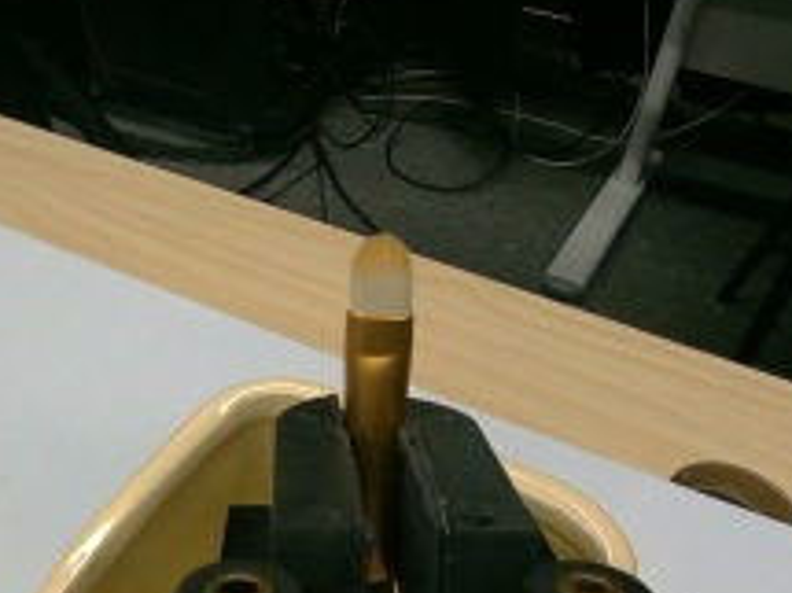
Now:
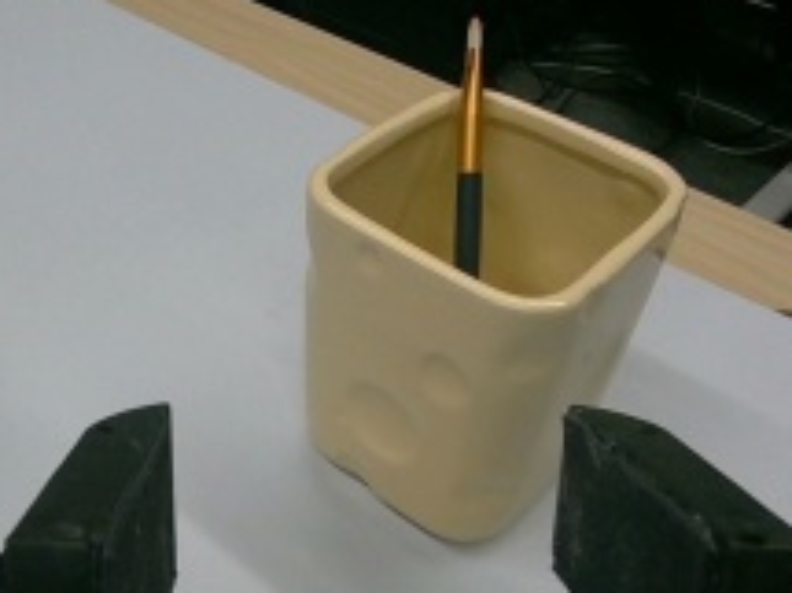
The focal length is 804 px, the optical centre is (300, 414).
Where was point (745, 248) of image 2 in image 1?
[638, 380]
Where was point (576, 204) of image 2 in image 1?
hidden
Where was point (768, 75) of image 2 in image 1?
[578, 84]
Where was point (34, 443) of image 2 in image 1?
out of view
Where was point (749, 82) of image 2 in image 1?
[562, 94]
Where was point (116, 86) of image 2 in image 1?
out of view
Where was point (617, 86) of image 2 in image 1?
[439, 112]
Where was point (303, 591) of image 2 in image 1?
out of view
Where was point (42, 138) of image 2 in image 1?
out of view
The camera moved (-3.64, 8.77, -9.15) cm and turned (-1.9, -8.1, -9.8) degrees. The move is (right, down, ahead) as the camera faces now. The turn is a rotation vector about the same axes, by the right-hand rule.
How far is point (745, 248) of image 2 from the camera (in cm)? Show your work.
Same point in image 1: (638, 380)
Lens distortion: small
Without the rotation = (638, 380) rotated by (1.9, 8.1, 9.8) degrees = (784, 422)
Shift in y = 422 - 248 = 174 px
Pixels from centre = 422 - 414 = 8 px
Depth = (focal length * move down - pixels from centre * move ahead) / shift = (804 * 8.77 - 8 * (-9.15)) / 174 = (7051.08 - (-73.2)) / 174 = 7124.28 / 174 = 40.9 cm
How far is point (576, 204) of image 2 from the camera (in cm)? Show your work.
Same point in image 1: hidden, so can't triangulate
Depth: about 24.2 cm
